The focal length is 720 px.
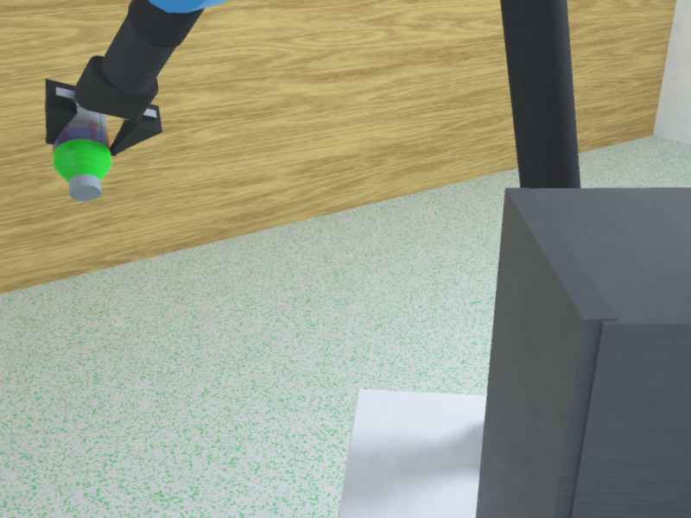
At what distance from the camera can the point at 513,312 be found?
482mm

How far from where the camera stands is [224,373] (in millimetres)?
2029

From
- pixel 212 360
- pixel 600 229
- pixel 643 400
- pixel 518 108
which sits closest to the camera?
pixel 643 400

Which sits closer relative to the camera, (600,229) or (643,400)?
(643,400)

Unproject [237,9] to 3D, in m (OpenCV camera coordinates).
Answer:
(-0.384, -0.892, 2.580)

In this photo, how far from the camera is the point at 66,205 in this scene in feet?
8.176

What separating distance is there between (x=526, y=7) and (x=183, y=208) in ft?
7.535

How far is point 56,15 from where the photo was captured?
7.434 ft

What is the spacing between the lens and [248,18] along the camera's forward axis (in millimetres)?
2613

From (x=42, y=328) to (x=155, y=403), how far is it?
59.7cm

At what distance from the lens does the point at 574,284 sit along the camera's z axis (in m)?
0.370

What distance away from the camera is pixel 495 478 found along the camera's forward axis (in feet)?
1.791

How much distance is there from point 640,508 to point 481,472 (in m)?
0.230

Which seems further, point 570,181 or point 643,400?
point 570,181

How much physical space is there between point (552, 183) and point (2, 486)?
150.0 centimetres

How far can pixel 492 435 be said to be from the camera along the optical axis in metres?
0.555

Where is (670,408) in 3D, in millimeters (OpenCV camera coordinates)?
(160, 73, 355)

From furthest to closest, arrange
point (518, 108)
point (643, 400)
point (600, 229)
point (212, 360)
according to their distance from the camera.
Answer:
point (212, 360), point (518, 108), point (600, 229), point (643, 400)

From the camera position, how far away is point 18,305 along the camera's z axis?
7.882 ft

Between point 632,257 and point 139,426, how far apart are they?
1626mm

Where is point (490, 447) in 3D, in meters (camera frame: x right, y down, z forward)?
(0.113, 0.148, 0.565)

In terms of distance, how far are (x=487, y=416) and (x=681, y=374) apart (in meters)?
0.244
